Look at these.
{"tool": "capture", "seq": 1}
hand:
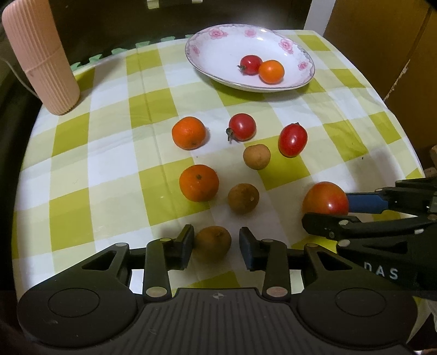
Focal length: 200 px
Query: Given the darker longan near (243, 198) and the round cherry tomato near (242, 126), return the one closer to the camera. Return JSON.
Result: {"answer": "darker longan"}
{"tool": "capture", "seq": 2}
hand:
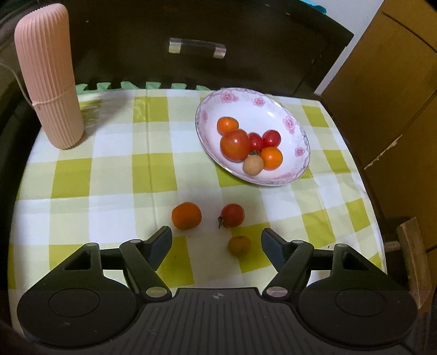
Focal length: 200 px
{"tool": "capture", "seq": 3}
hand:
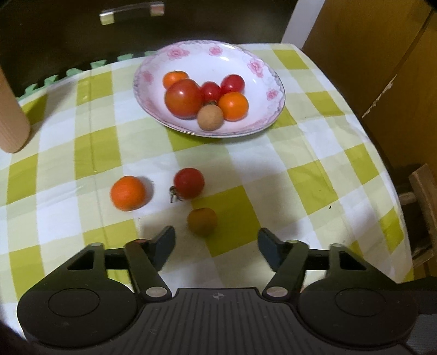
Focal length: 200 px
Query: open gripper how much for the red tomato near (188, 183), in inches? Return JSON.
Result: {"answer_in": 1.1}
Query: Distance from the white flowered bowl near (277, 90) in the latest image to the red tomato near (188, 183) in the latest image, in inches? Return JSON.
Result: {"answer_in": 6.5}
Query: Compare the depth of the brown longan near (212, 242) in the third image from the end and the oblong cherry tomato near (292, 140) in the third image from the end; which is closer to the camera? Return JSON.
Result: {"answer": "brown longan"}
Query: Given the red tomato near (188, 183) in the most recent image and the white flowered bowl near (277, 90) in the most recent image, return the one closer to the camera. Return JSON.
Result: {"answer": "red tomato"}
